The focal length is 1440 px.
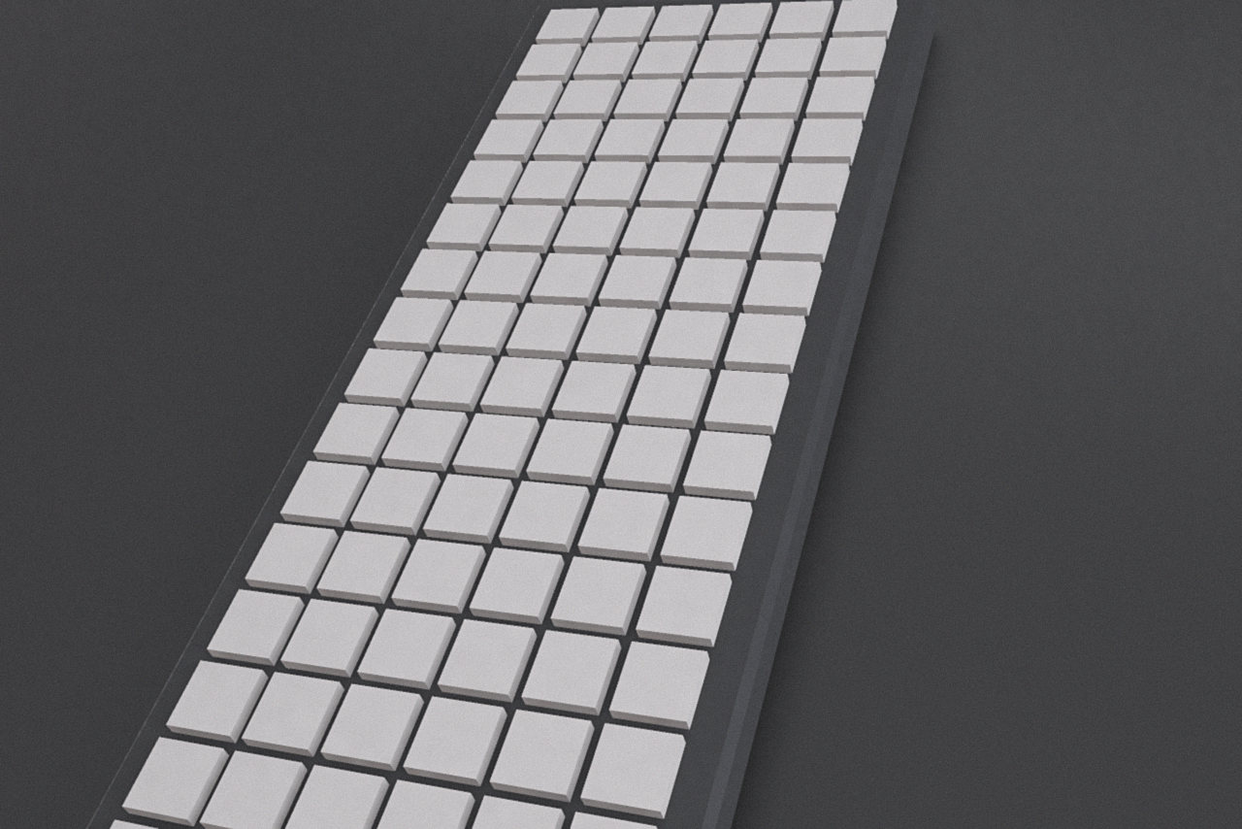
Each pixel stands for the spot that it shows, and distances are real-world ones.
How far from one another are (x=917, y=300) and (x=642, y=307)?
6.9cm

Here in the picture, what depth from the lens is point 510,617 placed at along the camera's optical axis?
1.004 feet

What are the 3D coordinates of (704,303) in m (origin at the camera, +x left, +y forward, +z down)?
(-0.021, 0.356, -0.027)

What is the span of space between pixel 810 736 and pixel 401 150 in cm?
25.1

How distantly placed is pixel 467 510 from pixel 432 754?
62 millimetres

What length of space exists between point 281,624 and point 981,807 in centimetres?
15.2

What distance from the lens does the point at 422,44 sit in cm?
50.0

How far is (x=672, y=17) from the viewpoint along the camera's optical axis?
44.5 centimetres

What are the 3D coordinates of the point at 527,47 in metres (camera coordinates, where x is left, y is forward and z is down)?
(0.030, 0.458, -0.117)

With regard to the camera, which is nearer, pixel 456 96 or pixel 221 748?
pixel 221 748

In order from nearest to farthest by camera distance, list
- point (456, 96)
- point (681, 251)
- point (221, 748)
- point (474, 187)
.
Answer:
point (221, 748) → point (681, 251) → point (474, 187) → point (456, 96)

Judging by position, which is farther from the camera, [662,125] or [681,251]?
[662,125]

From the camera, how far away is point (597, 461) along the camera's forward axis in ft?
1.077

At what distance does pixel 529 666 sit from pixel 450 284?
0.123m

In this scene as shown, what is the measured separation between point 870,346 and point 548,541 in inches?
3.89

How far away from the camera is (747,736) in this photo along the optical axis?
0.933ft

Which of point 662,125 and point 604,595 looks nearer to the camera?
point 604,595

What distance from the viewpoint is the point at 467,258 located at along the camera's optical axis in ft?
1.272

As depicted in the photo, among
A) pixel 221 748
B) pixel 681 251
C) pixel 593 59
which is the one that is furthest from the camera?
pixel 593 59

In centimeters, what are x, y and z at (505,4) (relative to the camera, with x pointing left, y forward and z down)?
(4.1, 50.6, -14.4)

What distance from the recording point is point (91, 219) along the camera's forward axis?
47.2cm

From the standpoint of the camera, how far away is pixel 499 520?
0.326 meters

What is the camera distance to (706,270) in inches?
14.30
